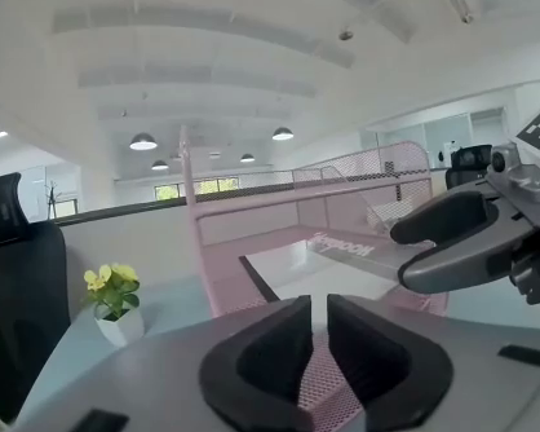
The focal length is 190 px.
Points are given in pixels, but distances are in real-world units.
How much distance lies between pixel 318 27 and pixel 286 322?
3904 mm

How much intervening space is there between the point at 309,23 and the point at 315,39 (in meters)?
0.39

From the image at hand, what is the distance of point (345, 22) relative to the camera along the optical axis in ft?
6.89

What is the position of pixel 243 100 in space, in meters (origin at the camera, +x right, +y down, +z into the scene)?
(-0.752, -2.788, 4.366)

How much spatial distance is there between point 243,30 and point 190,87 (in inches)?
70.42

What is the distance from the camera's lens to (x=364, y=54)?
2770 millimetres

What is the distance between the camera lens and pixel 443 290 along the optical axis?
92mm

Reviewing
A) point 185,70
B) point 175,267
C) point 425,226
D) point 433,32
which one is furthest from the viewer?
point 185,70

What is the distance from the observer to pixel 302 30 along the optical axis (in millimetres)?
2404

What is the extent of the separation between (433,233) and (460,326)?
14.4cm

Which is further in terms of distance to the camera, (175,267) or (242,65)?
(242,65)

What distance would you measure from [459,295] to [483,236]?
31.1cm

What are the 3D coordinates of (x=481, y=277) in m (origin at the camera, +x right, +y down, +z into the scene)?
(0.125, 0.044, 0.075)

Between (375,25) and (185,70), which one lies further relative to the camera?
(185,70)

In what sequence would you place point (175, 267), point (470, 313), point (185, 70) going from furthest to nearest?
point (185, 70) > point (175, 267) > point (470, 313)

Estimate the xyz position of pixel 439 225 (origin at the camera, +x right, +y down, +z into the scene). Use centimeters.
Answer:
(16.5, 1.4, 14.7)

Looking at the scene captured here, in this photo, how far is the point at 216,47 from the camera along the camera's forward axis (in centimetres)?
279.0

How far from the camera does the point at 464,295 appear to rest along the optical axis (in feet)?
0.80

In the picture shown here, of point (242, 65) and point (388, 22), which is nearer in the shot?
point (388, 22)

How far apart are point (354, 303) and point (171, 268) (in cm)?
68.9

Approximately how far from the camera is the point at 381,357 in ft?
0.20

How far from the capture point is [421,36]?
1.87 m

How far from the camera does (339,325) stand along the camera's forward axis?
90 mm
